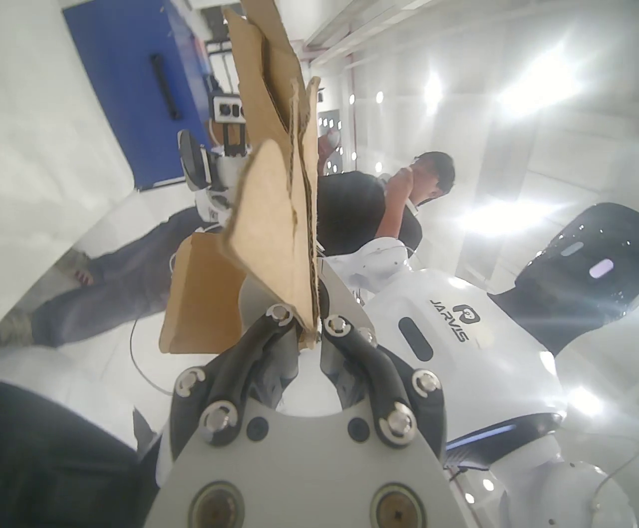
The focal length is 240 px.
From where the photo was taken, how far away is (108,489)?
1.716 feet

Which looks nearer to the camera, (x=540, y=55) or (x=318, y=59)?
(x=540, y=55)

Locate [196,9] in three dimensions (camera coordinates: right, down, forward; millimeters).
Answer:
(-2250, -4979, 4262)

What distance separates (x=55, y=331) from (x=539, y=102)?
6085 millimetres

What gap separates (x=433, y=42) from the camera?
4.657 m

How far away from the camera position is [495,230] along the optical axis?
4830 millimetres

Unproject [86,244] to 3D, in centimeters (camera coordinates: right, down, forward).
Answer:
(-111.2, -9.4, 112.5)

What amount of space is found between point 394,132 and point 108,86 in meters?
7.040

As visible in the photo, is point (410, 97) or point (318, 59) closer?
point (410, 97)

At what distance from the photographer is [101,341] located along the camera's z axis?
110.1 cm

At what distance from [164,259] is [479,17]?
6.329 m

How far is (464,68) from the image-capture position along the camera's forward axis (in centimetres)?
435.2

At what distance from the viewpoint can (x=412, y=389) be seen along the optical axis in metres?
0.071

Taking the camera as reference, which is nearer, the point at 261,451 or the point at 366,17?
the point at 261,451

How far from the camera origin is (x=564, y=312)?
0.341 meters

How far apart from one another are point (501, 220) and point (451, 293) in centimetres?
572.8

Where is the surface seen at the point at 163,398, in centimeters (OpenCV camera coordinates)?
(-93.3, 85.3, 145.9)

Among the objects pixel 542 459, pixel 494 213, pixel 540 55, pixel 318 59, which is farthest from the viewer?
pixel 318 59

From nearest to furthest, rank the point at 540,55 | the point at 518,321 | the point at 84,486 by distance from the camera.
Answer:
1. the point at 518,321
2. the point at 84,486
3. the point at 540,55

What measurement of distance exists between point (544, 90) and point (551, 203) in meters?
1.833

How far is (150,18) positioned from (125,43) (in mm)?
76

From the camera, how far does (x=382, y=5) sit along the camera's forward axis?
472.4cm

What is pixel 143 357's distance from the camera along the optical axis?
4.569ft
